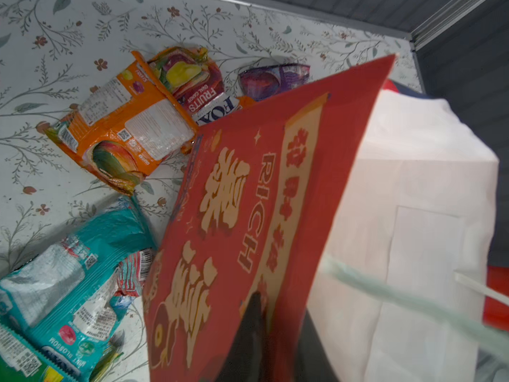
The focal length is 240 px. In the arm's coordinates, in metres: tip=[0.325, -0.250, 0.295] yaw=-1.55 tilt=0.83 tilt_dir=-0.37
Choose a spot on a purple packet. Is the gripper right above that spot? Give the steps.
Purple packet: at (273, 78)
Where the gripper would land: (195, 262)
Gap right in the image ≈ 0.102 m
Gap up in the image ≈ 0.281 m
Image right, in the arm's axes = (cos(yaw), sin(yaw)) = (cos(-1.55), sin(-1.55)) = (0.021, -1.000)
Image up, in the arm's axes = (-sin(yaw), cos(yaw)) = (1.000, 0.021)
Move = gap right * image right + gap up * image up = 0.102 * (0.021, -1.000) + 0.281 * (1.000, 0.021) = (0.283, -0.096) m
New position = tip + move = (0.325, -0.250) + (0.283, -0.096) = (0.608, -0.346) m
Distance to move = sqrt(0.283^2 + (-0.096)^2) = 0.299 m
Lined up (within 0.02 m)? 0.299 >= 0.02, so no
